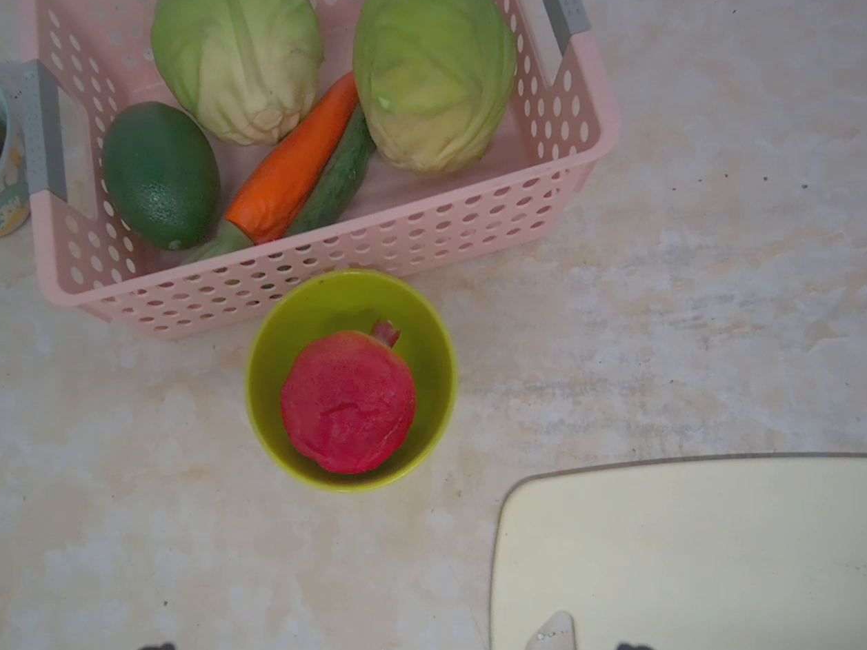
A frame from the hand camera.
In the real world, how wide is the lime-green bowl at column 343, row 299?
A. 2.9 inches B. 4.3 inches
B
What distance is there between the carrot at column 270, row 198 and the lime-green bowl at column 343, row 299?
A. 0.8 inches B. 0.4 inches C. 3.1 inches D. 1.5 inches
C
